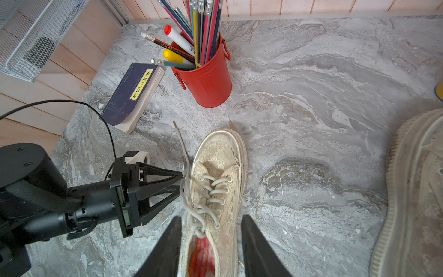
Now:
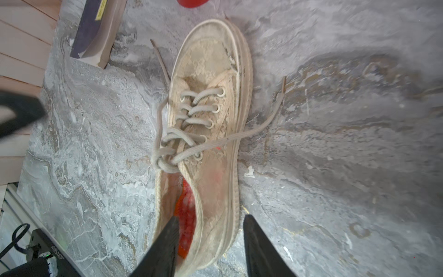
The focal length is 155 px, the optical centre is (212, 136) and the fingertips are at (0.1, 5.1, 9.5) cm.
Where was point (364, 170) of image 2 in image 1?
[317, 237]
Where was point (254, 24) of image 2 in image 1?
[248, 129]
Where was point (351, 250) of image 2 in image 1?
out of view
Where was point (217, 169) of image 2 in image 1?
[227, 234]
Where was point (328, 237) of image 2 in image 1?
out of view
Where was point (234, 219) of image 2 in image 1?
[234, 272]
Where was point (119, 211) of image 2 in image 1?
[128, 264]
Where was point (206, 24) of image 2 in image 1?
[221, 133]
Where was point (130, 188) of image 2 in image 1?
[142, 241]
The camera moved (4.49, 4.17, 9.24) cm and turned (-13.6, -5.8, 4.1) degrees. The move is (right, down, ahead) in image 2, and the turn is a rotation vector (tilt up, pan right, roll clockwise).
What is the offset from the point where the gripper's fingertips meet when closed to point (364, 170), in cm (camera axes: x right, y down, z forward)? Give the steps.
Same point in image 1: (317, 237)
Lens distortion: small
With the camera's turn undone = (317, 237) rotated by (13.6, 5.8, -4.1) degrees = (333, 189)
Disparity in x = 333 - 364 = -31 px
Pixels from centre = 333 - 212 = 121 px
Depth = (focal length * move right - pixels from centre * move ahead) / disparity = (155 * 4.49 - 121 * 9.24) / (-31) = (695.95 - 1118.04) / (-31) = -422.09 / (-31) = 13.6 cm
Right of the camera: about 13.4 cm
Down from the camera: about 2.8 cm
Offset = (right, down, depth) - fingertips = (13.4, 2.8, 13.6) - (0.1, 5.1, 9.5) = (13.3, -2.3, 4.1) cm
Would the fingertips close on that exact spot? no
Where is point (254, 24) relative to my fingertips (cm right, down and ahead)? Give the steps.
Same point in image 1: (248, 129)
Lens distortion: small, but non-square pixels can throw off triangulation
Depth by eye: about 19.7 cm
Right of the camera: about 5.4 cm
Down from the camera: about -13.4 cm
Offset = (right, down, depth) - fingertips = (5.4, -13.4, 19.7) - (0.1, 5.1, 9.5) = (5.3, -18.5, 10.2) cm
Would the fingertips close on that exact spot? no
